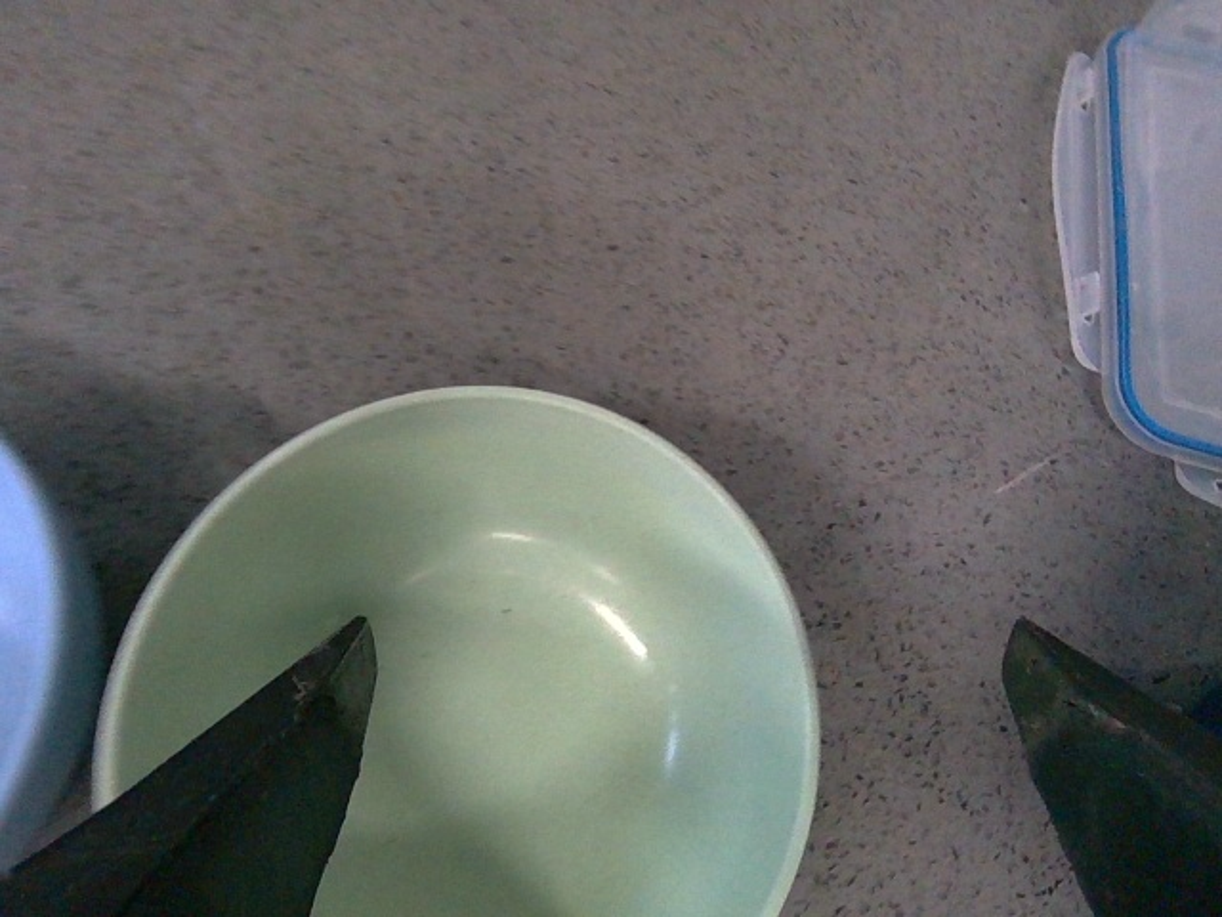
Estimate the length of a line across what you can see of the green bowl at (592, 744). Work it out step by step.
Real span ≈ 12.0 cm
Edge pixels: (119, 652), (806, 652)
Span in pixels = 806 − 119 = 687 px
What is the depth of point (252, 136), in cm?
23.8
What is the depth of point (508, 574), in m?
0.19
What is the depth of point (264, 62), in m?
0.25
